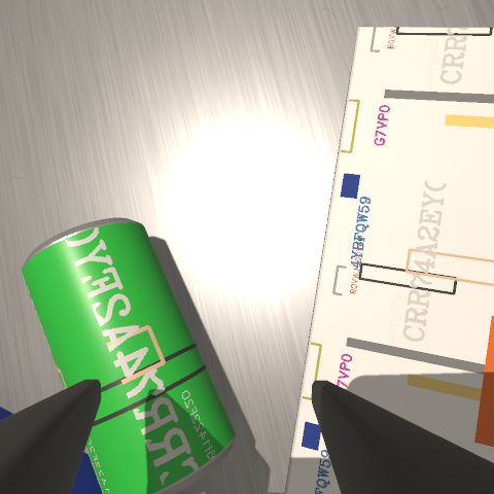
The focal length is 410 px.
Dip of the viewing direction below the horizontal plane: 80°
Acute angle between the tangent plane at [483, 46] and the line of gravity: 90°
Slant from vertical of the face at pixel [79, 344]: 86°
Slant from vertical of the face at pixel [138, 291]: 38°
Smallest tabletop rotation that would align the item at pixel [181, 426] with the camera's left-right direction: 64°
